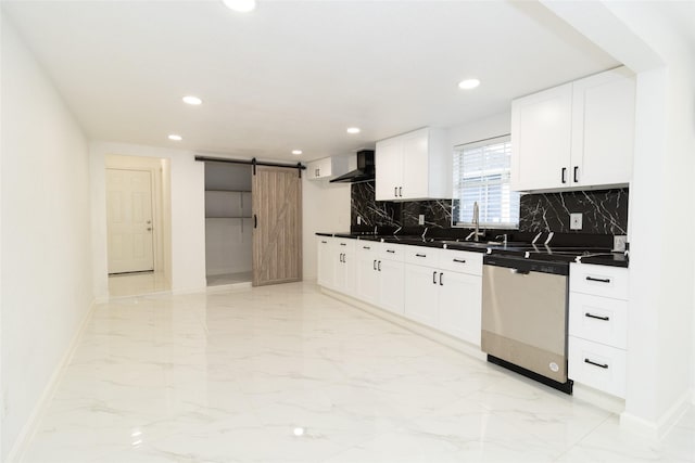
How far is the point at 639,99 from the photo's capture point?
6.49 feet

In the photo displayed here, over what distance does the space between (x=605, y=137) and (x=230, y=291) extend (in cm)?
516

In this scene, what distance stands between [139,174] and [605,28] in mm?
7701

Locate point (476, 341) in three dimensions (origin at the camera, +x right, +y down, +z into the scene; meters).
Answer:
(1.07, 0.91, 3.00)

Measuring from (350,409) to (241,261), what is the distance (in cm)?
549

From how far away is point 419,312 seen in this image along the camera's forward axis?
11.8 feet

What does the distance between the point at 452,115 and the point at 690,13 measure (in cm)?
194

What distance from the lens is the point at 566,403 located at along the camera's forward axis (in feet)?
7.52

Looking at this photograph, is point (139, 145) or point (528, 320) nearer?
point (528, 320)

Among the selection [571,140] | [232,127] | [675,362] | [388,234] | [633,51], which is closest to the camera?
[633,51]

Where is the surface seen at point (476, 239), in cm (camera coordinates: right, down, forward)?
(132, 8, 371)

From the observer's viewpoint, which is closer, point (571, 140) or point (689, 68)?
point (689, 68)

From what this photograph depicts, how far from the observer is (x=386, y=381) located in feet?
8.57

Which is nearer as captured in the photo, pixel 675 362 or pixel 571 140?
pixel 675 362

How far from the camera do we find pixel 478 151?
3898 mm

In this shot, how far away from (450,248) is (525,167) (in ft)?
3.00

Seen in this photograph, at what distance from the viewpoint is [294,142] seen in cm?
487

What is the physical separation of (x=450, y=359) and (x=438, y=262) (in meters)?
0.85

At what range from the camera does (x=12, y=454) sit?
1.75 m

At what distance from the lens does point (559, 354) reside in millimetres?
2379

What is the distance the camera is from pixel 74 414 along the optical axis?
85.3 inches

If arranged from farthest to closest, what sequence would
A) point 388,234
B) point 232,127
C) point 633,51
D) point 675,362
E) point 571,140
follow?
point 388,234, point 232,127, point 571,140, point 675,362, point 633,51

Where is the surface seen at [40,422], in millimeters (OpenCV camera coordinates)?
(-1763, 1098, 2074)
